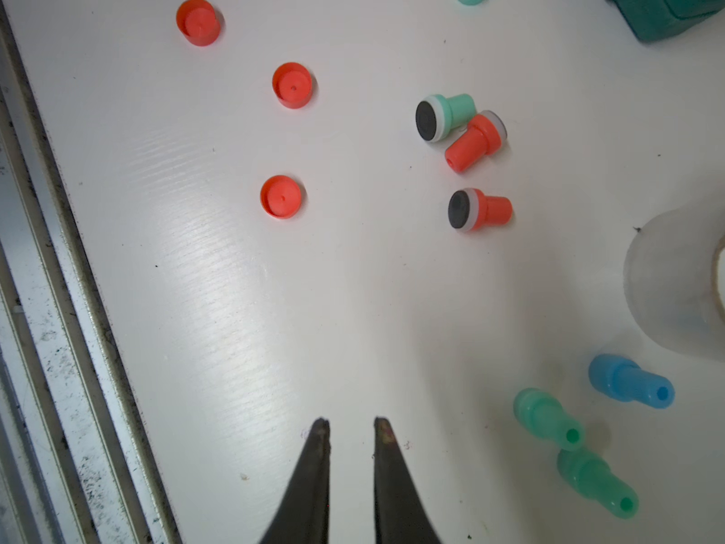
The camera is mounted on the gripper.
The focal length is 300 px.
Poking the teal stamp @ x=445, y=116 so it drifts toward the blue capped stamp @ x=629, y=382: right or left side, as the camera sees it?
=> Left.
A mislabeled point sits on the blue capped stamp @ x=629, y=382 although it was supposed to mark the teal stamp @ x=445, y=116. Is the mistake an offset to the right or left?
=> Right.
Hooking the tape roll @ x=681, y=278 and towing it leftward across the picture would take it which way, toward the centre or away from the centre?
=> Toward the centre.
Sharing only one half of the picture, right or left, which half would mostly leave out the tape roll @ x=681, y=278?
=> Left.
